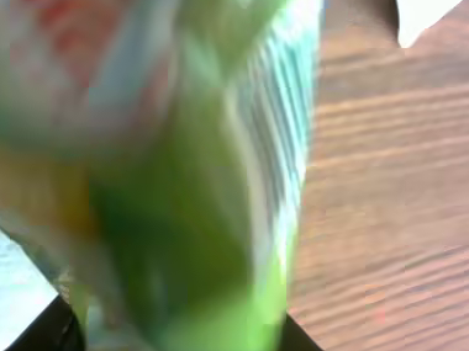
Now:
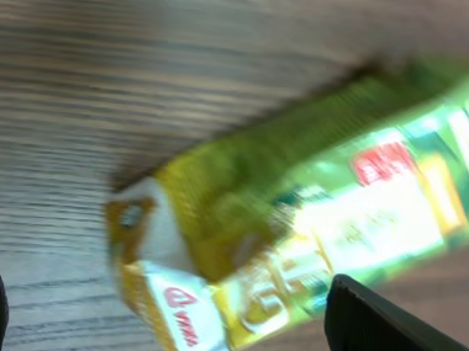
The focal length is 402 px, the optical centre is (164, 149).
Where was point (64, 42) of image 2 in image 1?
out of view
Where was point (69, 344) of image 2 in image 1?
out of view
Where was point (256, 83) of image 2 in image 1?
out of view
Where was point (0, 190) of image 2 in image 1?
out of view
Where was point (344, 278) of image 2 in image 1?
on the gripper
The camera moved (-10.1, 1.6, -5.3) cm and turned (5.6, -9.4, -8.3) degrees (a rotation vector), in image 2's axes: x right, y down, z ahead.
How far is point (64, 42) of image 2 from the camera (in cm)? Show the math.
Match in image 1: out of view, so can't triangulate
Depth by eye ≈ 14.3 cm
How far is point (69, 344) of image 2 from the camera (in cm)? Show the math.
Match in image 1: out of view, so can't triangulate
Depth by eye ≈ 18.0 cm
